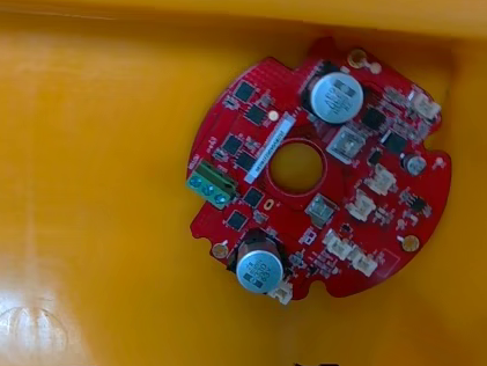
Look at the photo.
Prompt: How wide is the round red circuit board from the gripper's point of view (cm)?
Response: roughly 9.1 centimeters

